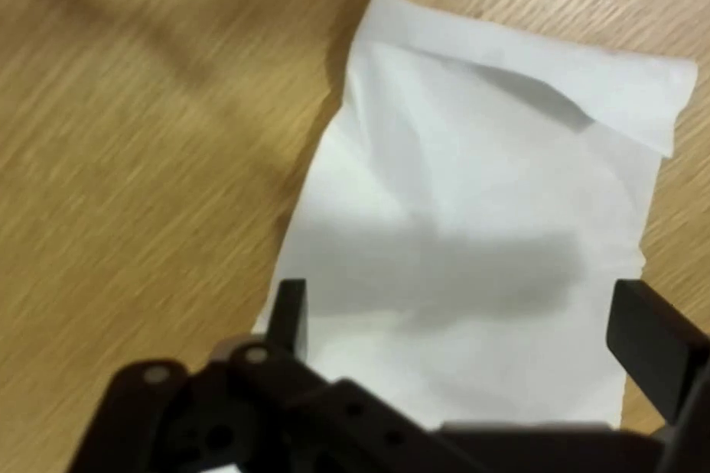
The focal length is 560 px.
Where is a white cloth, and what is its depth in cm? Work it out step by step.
Location: (460, 247)
Edges: (304, 187), (643, 262)
Apparent span = √((643 − 304)² + (262 − 187)²) = 347 px
Real span ≈ 11.2 cm
Depth = focal length × real span ÷ apparent span = 560 × 11.2 ÷ 347 = 18.1 cm
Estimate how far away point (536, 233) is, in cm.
17.4
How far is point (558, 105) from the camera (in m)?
0.161
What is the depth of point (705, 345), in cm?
12.5
